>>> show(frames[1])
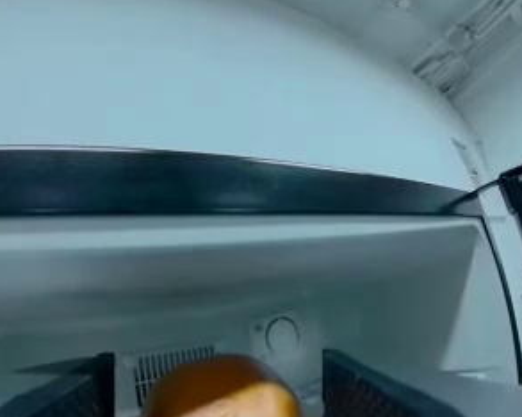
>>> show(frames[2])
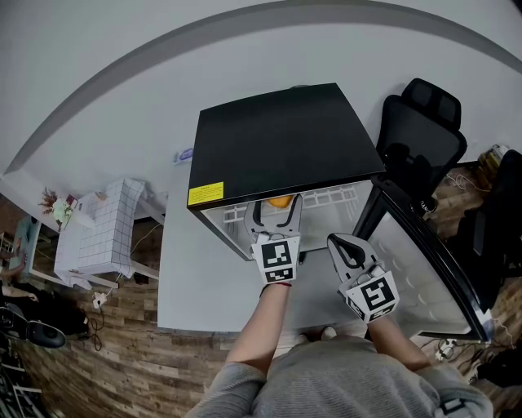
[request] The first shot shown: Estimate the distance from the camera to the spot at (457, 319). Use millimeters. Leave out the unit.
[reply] 193
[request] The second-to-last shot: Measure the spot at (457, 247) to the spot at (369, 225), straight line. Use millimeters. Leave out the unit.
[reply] 142
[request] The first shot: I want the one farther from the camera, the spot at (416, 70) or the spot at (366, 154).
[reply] spot at (416, 70)
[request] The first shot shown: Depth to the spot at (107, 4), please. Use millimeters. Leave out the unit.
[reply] 979
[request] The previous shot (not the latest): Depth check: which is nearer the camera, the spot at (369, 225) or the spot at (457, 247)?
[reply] spot at (369, 225)
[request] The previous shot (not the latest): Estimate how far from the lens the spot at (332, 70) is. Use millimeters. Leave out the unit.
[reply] 1566
